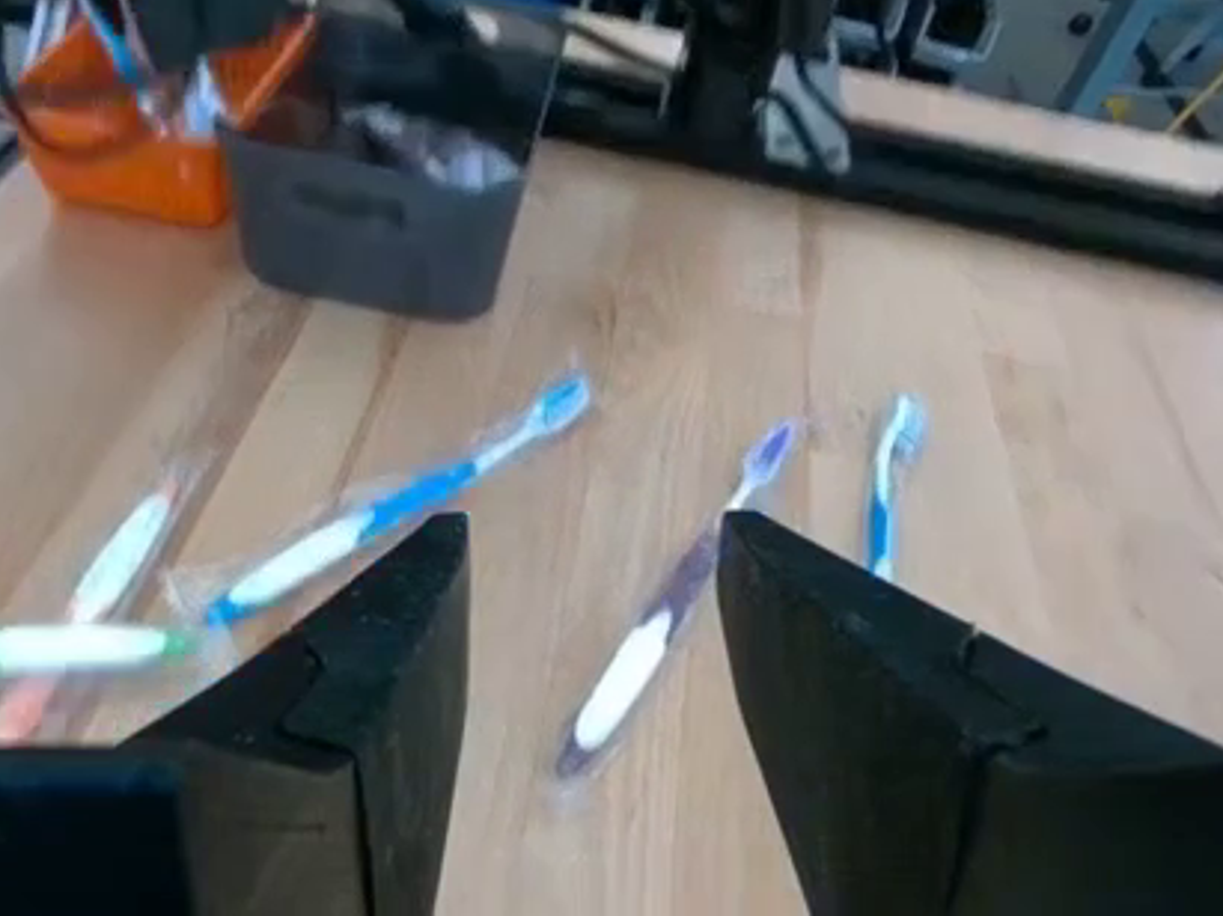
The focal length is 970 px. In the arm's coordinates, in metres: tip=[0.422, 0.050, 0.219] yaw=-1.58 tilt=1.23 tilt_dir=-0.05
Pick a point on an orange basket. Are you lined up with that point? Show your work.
Orange basket: at (153, 176)
Going straight down, the gripper lands: below the image
Offset right in the image ≈ -0.163 m
Offset up in the image ≈ 0.344 m
Image right, in the arm's axes = (cos(yaw), sin(yaw)) = (cos(-1.58), sin(-1.58)) = (-0.009, -1.000)
Image up, in the arm's axes = (-sin(yaw), cos(yaw)) = (1.000, -0.009)
Move = offset right × image right + offset up × image up = -0.163 × (-0.009, -1.000) + 0.344 × (1.000, -0.009) = (0.345, 0.160) m
Goal = tip + move = (0.422, 0.050) + (0.345, 0.160) = (0.767, 0.210) m
Distance to move = √(0.345² + 0.160²) = 0.380 m
Lined up (within 0.02 m)? 0.380 ≥ 0.02, so no
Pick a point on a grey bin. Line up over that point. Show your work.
Grey bin: at (370, 236)
Going straight down, the gripper lands: below the image
Offset right in the image ≈ -0.054 m
Offset up in the image ≈ 0.293 m
Image right, in the arm's axes = (cos(yaw), sin(yaw)) = (cos(-1.58), sin(-1.58)) = (-0.009, -1.000)
Image up, in the arm's axes = (-sin(yaw), cos(yaw)) = (1.000, -0.009)
Move = offset right × image right + offset up × image up = -0.054 × (-0.009, -1.000) + 0.293 × (1.000, -0.009) = (0.293, 0.051) m
Goal = tip + move = (0.422, 0.050) + (0.293, 0.051) = (0.715, 0.101) m
Distance to move = √(0.293² + 0.051²) = 0.297 m
Lined up before the move (within 0.02 m)? 0.297 ≥ 0.02, so no
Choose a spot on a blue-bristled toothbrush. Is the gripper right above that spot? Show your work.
Blue-bristled toothbrush: at (900, 441)
Going straight down, the gripper lands: below the image
Offset right in the image ≈ 0.189 m
Offset up in the image ≈ 0.240 m
Image right, in the arm's axes = (cos(yaw), sin(yaw)) = (cos(-1.58), sin(-1.58)) = (-0.009, -1.000)
Image up, in the arm's axes = (-sin(yaw), cos(yaw)) = (1.000, -0.009)
Move = offset right × image right + offset up × image up = 0.189 × (-0.009, -1.000) + 0.240 × (1.000, -0.009) = (0.238, -0.191) m
Goal = tip + move = (0.422, 0.050) + (0.238, -0.191) = (0.660, -0.141) m
Distance to move = √(0.238² + (-0.191)²) = 0.305 m
Lined up (within 0.02 m)? 0.305 ≥ 0.02, so no
